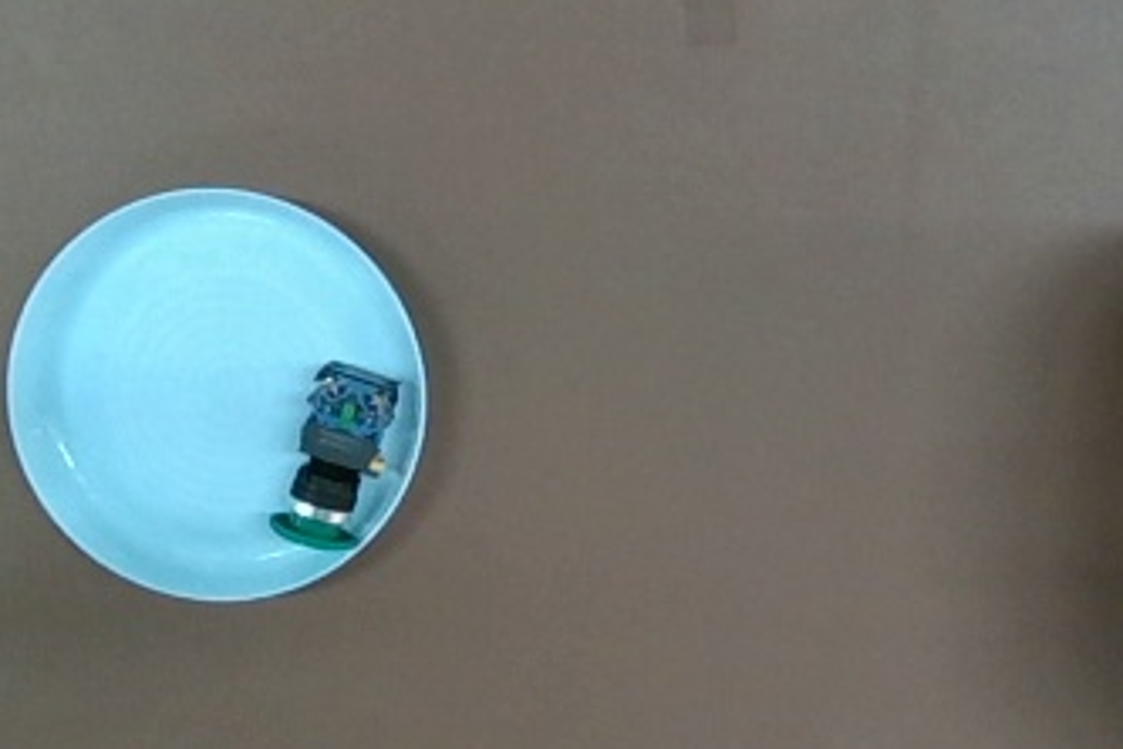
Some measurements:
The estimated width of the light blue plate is 18 cm.
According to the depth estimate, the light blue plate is 59 cm from the camera.
